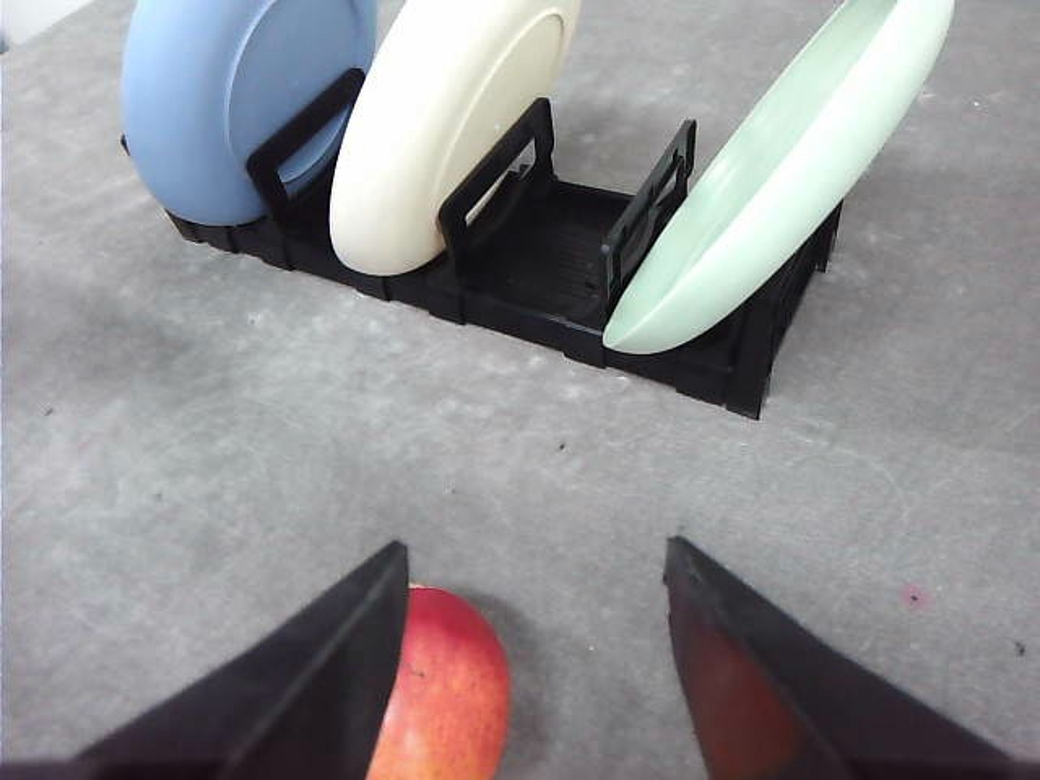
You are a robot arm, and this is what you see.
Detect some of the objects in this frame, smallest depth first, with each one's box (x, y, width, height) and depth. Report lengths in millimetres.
1. light green plate: [604, 0, 350, 354]; 222 mm
2. red apple: [367, 587, 143, 193]; 232 mm
3. cream plate: [330, 0, 250, 276]; 297 mm
4. blue plate: [122, 0, 255, 226]; 352 mm
5. black dish rack: [171, 70, 669, 349]; 407 mm

